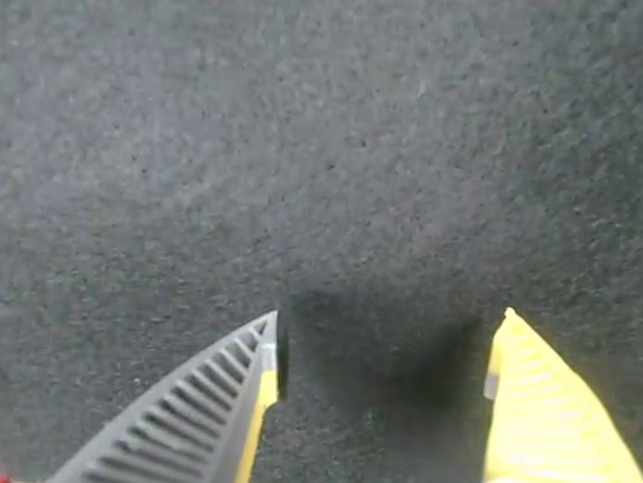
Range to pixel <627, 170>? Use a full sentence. Pixel <627, 170> has a depth from the camera of 0.125 m.
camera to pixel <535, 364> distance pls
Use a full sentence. From the viewpoint of this photo, pixel <535, 364> is 0.110 m away.
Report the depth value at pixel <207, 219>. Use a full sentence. The camera depth at pixel <207, 219> is 0.131 m.
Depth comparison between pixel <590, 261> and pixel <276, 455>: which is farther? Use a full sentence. Between pixel <590, 261> and pixel <276, 455>, the greater distance from the camera belongs to pixel <276, 455>.
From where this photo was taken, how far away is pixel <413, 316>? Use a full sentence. In this image, the depth of pixel <413, 316> is roughly 0.140 m.
